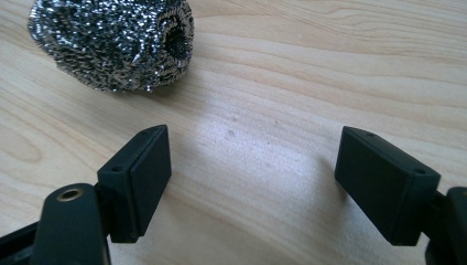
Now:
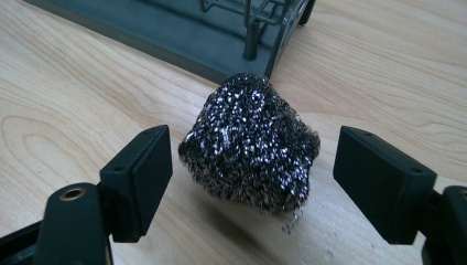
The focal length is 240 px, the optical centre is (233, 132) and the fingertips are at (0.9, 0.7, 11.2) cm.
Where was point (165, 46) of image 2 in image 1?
out of view
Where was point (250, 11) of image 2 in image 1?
out of view
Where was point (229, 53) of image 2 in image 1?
out of view
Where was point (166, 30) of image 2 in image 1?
out of view
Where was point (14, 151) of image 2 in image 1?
out of view
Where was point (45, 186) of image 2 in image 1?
out of view
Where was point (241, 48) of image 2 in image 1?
out of view
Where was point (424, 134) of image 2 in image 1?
[333, 19]
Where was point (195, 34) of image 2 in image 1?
out of view
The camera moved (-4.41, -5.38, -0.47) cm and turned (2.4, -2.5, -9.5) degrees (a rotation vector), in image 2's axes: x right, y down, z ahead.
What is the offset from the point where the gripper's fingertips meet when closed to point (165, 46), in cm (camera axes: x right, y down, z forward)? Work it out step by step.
Same point in image 1: out of view, so can't triangulate
Estimated depth ≈ 16.5 cm
Right of the camera = (x − centre x) × depth / focal length = (165 − 233) × 16.5 / 240 = -4.7 cm
Down from the camera = (y − centre y) × depth / focal length = (46 − 132) × 16.5 / 240 = -5.9 cm
From the fingertips = (right, down, depth) − fingertips = (-4.7, -5.9, 16.5) − (0.9, 0.7, 11.2) = (-5.6, -6.6, 5.3) cm
Between the fingers? no
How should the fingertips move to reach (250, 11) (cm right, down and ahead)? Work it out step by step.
Same point in image 1: out of view, so can't triangulate
Estimated depth ≈ 12.2 cm
Right of the camera = (x − centre x) × depth / focal length = (250 − 233) × 12.2 / 240 = 0.9 cm
Down from the camera = (y − centre y) × depth / focal length = (11 − 132) × 12.2 / 240 = -6.2 cm
From the fingertips = (right, down, depth) − fingertips = (0.9, -6.2, 12.2) − (0.9, 0.7, 11.2) = (0.0, -6.9, 1.0) cm
Between the fingers? no
